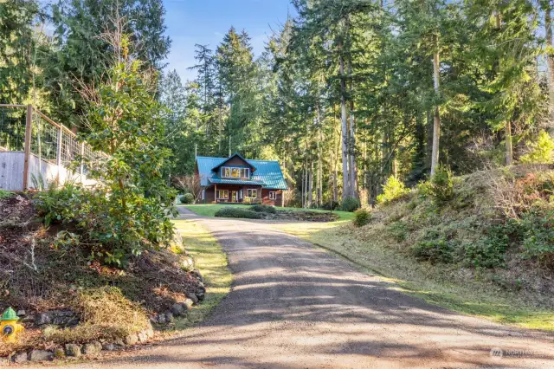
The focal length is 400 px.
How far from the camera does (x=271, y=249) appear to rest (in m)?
13.0

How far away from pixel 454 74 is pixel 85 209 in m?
23.4

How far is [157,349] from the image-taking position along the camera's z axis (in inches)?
221

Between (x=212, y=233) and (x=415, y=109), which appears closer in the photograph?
(x=212, y=233)

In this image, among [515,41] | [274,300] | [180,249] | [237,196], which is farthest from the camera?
[237,196]

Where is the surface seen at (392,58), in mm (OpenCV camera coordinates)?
(7145, -7787, 24656)

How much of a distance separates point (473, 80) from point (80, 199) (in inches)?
948

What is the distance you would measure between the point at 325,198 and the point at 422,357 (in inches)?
2012

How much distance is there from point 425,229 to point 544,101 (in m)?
8.84

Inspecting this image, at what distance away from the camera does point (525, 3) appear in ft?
44.9

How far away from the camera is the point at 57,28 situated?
21.1 metres

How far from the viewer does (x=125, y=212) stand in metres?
7.36

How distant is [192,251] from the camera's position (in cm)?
1261

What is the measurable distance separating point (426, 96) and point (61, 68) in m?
18.6

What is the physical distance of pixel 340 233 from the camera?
58.2 ft

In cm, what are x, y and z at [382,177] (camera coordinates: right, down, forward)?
(1061, -74, 4022)

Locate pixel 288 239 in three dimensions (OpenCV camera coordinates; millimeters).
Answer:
(444, 2088, 15148)

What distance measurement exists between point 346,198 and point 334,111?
45.3 feet

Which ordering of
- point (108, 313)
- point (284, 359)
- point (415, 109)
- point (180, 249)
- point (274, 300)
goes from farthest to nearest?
point (415, 109) → point (180, 249) → point (274, 300) → point (108, 313) → point (284, 359)

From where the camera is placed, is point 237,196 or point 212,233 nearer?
point 212,233

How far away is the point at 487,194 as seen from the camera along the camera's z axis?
545 inches

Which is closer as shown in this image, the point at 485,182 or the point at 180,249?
the point at 180,249

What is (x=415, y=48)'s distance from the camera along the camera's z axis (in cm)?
2348
